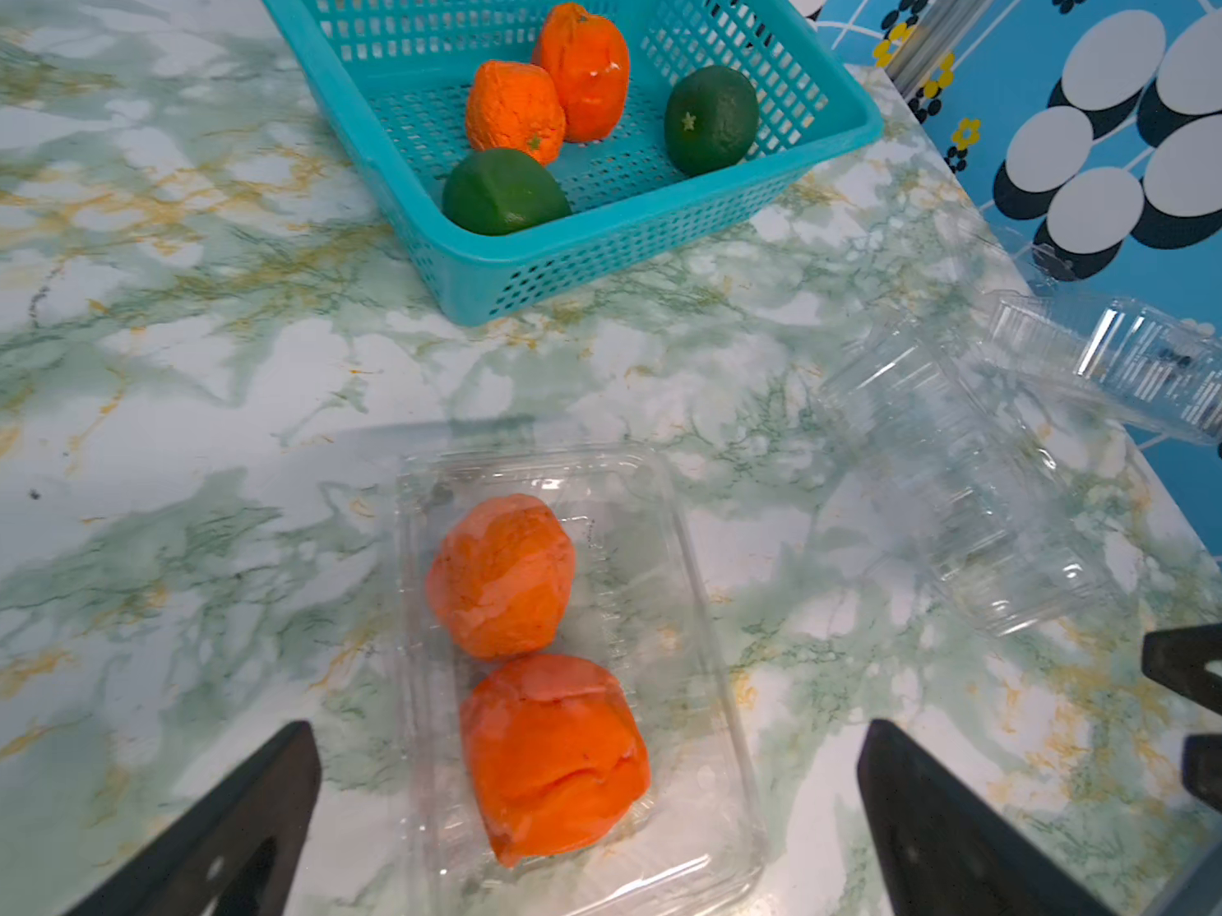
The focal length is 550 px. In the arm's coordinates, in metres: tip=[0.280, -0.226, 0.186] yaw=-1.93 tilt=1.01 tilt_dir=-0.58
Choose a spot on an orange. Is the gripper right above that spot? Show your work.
Orange: at (554, 746)
Spot straight below the gripper: (459, 755)
Error right in the image ≈ 0.030 m
Error up in the image ≈ 0.002 m
Image right, in the arm's axes = (cos(yaw), sin(yaw)) = (cos(-1.93), sin(-1.93)) = (-0.352, -0.936)
Image up, in the arm's axes = (-sin(yaw), cos(yaw)) = (0.936, -0.352)
Move = error right × image right + error up × image up = 0.030 × (-0.352, -0.936) + 0.002 × (0.936, -0.352) = (-0.009, -0.029) m
New position = tip + move = (0.280, -0.226) + (-0.009, -0.029) = (0.271, -0.255) m
Distance to move = √((-0.009)² + (-0.029)²) = 0.030 m
Lined up (within 0.02 m)? 0.030 ≥ 0.02, so no
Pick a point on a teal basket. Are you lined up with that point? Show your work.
Teal basket: at (390, 37)
Spot straight below the gripper: (459, 755)
Error right in the image ≈ -0.087 m
Error up in the image ≈ 0.390 m
Image right, in the arm's axes = (cos(yaw), sin(yaw)) = (cos(-1.93), sin(-1.93)) = (-0.352, -0.936)
Image up, in the arm's axes = (-sin(yaw), cos(yaw)) = (0.936, -0.352)
Move = error right × image right + error up × image up = -0.087 × (-0.352, -0.936) + 0.390 × (0.936, -0.352) = (0.396, -0.056) m
New position = tip + move = (0.280, -0.226) + (0.396, -0.056) = (0.676, -0.282) m
Distance to move = √(0.396² + (-0.056)²) = 0.400 m
Lined up (within 0.02 m)? 0.400 ≥ 0.02, so no
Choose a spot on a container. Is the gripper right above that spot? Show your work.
Container: at (680, 859)
Spot straight below the gripper: (459, 755)
Error right in the image ≈ 0.112 m
Error up in the image ≈ -0.039 m
Image right, in the arm's axes = (cos(yaw), sin(yaw)) = (cos(-1.93), sin(-1.93)) = (-0.352, -0.936)
Image up, in the arm's axes = (-sin(yaw), cos(yaw)) = (0.936, -0.352)
Move = error right × image right + error up × image up = 0.112 × (-0.352, -0.936) + (-0.039) × (0.936, -0.352) = (-0.076, -0.091) m
New position = tip + move = (0.280, -0.226) + (-0.076, -0.091) = (0.204, -0.317) m
Distance to move = √((-0.076)² + (-0.091)²) = 0.119 m
Lined up (within 0.02 m)? 0.119 ≥ 0.02, so no
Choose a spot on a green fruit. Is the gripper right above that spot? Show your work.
Green fruit: at (713, 108)
Spot straight below the gripper: (459, 755)
Error right in the image ≈ 0.138 m
Error up in the image ≈ 0.388 m
Image right, in the arm's axes = (cos(yaw), sin(yaw)) = (cos(-1.93), sin(-1.93)) = (-0.352, -0.936)
Image up, in the arm's axes = (-sin(yaw), cos(yaw)) = (0.936, -0.352)
Move = error right × image right + error up × image up = 0.138 × (-0.352, -0.936) + 0.388 × (0.936, -0.352) = (0.315, -0.266) m
New position = tip + move = (0.280, -0.226) + (0.315, -0.266) = (0.595, -0.492) m
Distance to move = √(0.315² + (-0.266)²) = 0.412 m
Lined up (within 0.02 m)? 0.412 ≥ 0.02, so no
